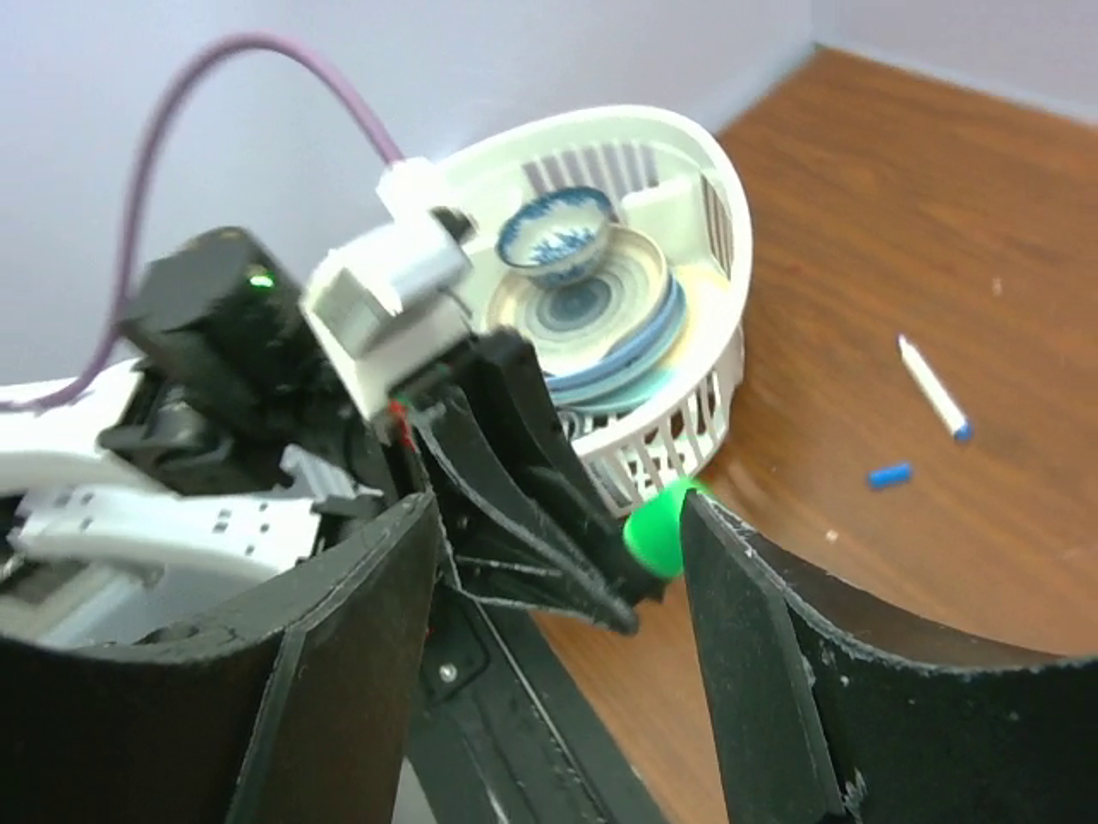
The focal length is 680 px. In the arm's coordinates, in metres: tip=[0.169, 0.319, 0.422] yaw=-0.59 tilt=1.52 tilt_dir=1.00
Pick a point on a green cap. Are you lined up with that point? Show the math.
Green cap: pixel (652, 534)
Where the gripper would land if lowered vertically: (767, 783)
Error right in the image ≈ 0.003 m
Error up in the image ≈ 0.031 m
Image right, in the arm's axes = (cos(yaw), sin(yaw)) = (cos(-0.59), sin(-0.59)) = (0.831, -0.556)
Image up, in the arm's axes = (-sin(yaw), cos(yaw)) = (0.556, 0.831)
Move = error right × image right + error up × image up = 0.003 × (0.831, -0.556) + 0.031 × (0.556, 0.831) = (0.020, 0.024) m
Goal = tip + move = (0.169, 0.319) + (0.020, 0.024) = (0.189, 0.343) m
Distance to move = √(0.020² + 0.024²) = 0.031 m
Lined up (within 0.02 m)? 0.031 ≥ 0.02, so no
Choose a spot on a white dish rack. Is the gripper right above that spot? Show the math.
White dish rack: pixel (729, 206)
Where the gripper would land if lowered vertically: (767, 783)
Error right in the image ≈ 0.057 m, after correcting for the viewing angle (in raw pixels, the point is left of the landing spot)
Error up in the image ≈ 0.381 m
Image right, in the arm's axes = (cos(yaw), sin(yaw)) = (cos(-0.59), sin(-0.59)) = (0.831, -0.556)
Image up, in the arm's axes = (-sin(yaw), cos(yaw)) = (0.556, 0.831)
Move = error right × image right + error up × image up = 0.057 × (0.831, -0.556) + 0.381 × (0.556, 0.831) = (0.259, 0.285) m
Goal = tip + move = (0.169, 0.319) + (0.259, 0.285) = (0.428, 0.604) m
Distance to move = √(0.259² + 0.285²) = 0.385 m
Lined up (within 0.02 m)? 0.385 ≥ 0.02, so no
